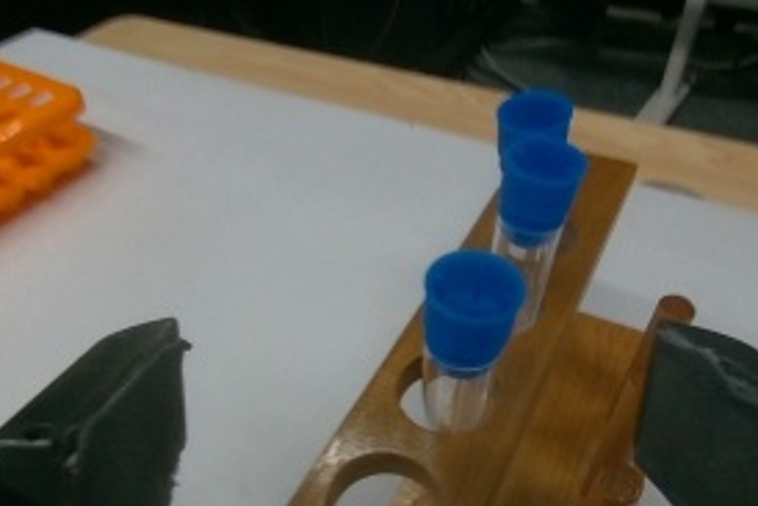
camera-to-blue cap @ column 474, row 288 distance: 4 inches
